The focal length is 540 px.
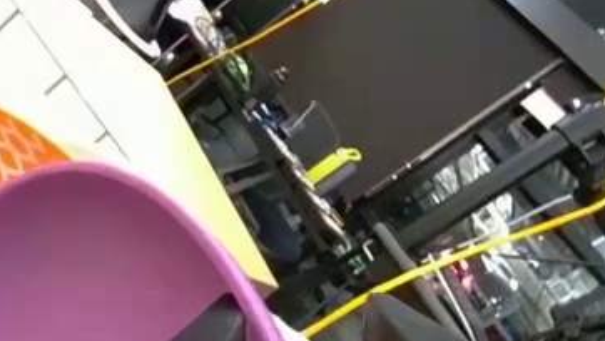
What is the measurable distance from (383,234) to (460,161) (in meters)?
2.611

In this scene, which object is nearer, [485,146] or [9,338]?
[9,338]

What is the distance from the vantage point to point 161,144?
1.110 metres

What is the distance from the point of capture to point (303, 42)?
11.510 feet

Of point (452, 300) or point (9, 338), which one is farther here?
point (452, 300)

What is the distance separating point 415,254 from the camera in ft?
3.130

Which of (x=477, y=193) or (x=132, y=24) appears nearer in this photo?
(x=477, y=193)

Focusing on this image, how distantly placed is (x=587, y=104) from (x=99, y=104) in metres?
0.824

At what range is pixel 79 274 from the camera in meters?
0.156

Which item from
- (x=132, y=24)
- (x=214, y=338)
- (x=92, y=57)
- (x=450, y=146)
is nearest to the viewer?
(x=214, y=338)

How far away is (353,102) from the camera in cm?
336.2

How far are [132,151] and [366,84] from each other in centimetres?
257.8

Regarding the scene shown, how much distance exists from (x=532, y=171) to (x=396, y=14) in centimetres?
264.7

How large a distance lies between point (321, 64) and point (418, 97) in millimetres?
624

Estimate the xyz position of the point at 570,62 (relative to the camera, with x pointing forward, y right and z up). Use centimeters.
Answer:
(319.9, 146.3, 58.4)

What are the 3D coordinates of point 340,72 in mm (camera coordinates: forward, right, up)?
(3417, 218, 591)

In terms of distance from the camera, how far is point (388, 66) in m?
3.369

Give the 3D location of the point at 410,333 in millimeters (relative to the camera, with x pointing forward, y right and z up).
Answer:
(82, 16, -25)

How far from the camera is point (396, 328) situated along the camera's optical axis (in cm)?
8.5

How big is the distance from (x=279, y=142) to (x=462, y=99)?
149.5cm

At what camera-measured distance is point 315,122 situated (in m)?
2.626

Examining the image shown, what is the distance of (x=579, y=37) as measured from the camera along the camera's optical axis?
10.340ft

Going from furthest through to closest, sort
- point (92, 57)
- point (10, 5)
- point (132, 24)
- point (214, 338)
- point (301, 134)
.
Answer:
point (301, 134) → point (132, 24) → point (92, 57) → point (10, 5) → point (214, 338)
